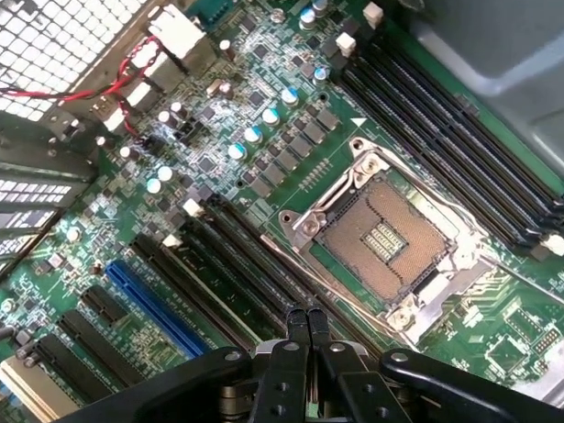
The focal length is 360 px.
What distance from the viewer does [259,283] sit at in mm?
199

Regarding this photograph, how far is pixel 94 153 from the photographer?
0.205m

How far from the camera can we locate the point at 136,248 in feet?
0.638

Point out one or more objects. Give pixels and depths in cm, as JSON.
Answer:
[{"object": "motherboard", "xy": [261, 168], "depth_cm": 20.0}]

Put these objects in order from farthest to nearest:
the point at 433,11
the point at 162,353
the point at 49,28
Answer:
the point at 162,353 → the point at 433,11 → the point at 49,28

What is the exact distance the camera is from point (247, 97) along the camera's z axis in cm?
20.2

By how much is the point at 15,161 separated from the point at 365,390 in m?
0.162

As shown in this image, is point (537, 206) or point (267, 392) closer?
point (267, 392)

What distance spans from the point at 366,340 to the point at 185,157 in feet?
0.464

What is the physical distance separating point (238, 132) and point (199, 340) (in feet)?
0.388

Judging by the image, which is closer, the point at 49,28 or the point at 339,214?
the point at 49,28

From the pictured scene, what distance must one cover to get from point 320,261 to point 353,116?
82 mm

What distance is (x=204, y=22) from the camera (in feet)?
0.651

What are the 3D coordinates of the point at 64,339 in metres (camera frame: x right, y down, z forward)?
(-0.127, 0.075, 0.207)

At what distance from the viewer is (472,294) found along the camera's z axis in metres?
0.196

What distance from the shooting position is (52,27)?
0.139 meters

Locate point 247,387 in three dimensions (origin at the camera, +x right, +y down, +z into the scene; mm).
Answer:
(-10, 48, 98)

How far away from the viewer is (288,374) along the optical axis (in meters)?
0.091
